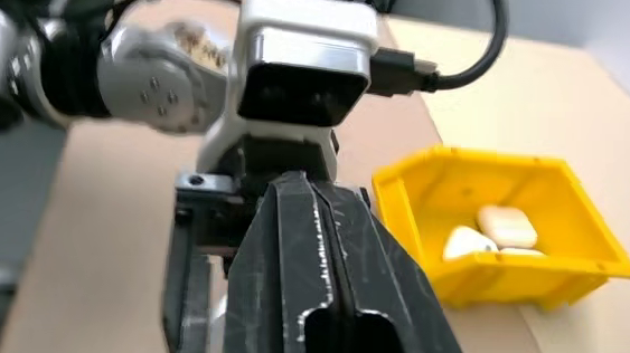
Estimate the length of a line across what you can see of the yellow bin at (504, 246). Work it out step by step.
Physical span ≈ 12.1 cm
Edges: (503, 301), (506, 155)
Apparent span = sqrt((506 - 503)^2 + (301 - 155)^2) = 146 px
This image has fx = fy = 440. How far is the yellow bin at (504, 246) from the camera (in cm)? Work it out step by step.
Distance from the camera = focal length * physical span / apparent span = 440 * 12.1 / 146 = 36.5 cm
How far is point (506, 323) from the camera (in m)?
0.358
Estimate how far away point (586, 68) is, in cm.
73.1
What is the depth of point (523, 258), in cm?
31.6
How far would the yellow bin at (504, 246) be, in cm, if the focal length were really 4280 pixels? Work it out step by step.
Distance from the camera = focal length * physical span / apparent span = 4280 * 12.1 / 146 = 354.7 cm
